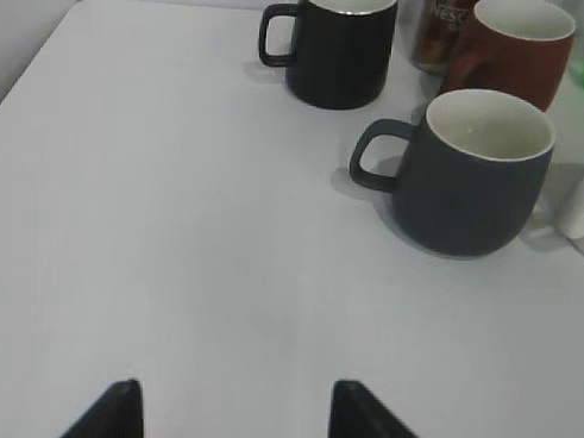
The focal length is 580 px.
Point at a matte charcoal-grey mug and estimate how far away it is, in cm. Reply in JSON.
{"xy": [465, 187], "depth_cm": 35.5}
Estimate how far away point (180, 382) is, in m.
0.327
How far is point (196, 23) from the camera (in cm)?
62.4
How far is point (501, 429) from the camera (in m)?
0.312
